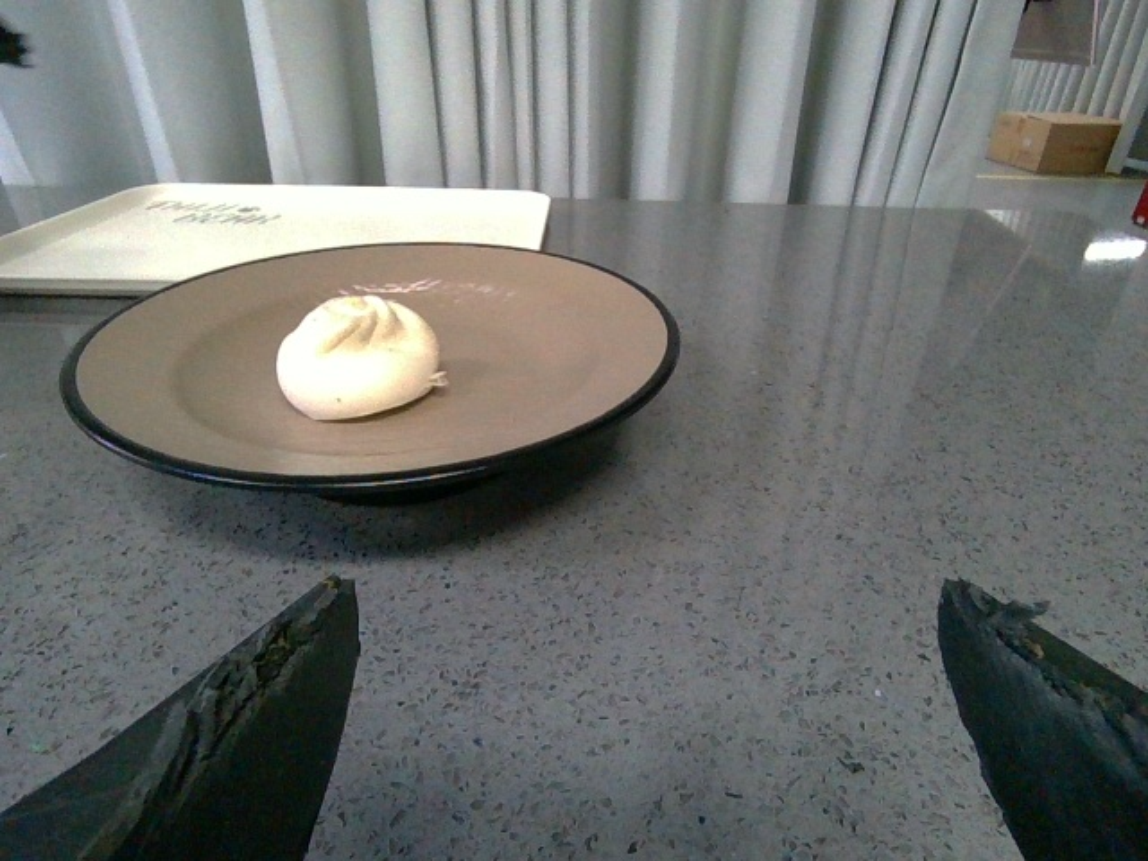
Between the cream-white bun and the plate at (556, 345), the one more in the foreground is the cream-white bun.
To fit around the cream-white bun, the fingers should spread 5.9 centimetres.
Measured from the camera, the cream-white tray is 56.2 centimetres away.
